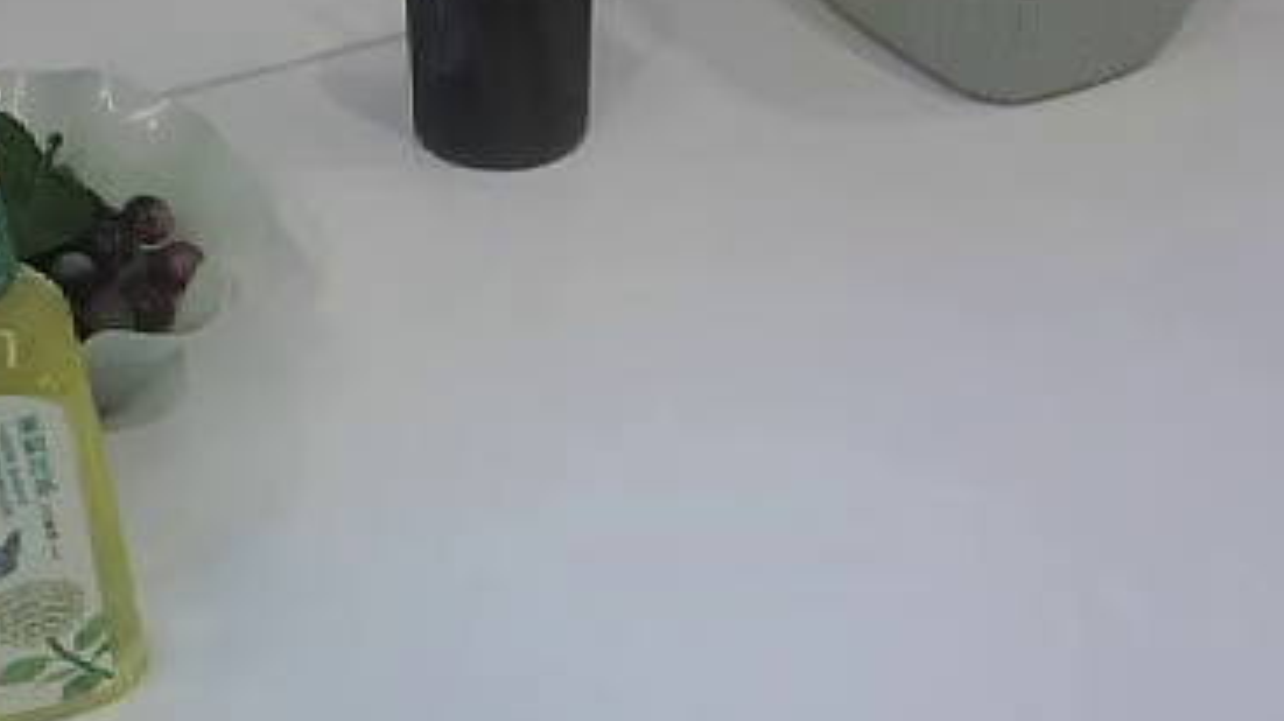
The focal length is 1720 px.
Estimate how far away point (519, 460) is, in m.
0.620
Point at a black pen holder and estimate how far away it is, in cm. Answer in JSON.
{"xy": [491, 12], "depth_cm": 70.8}
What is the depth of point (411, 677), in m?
0.544
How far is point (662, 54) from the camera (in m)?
0.837
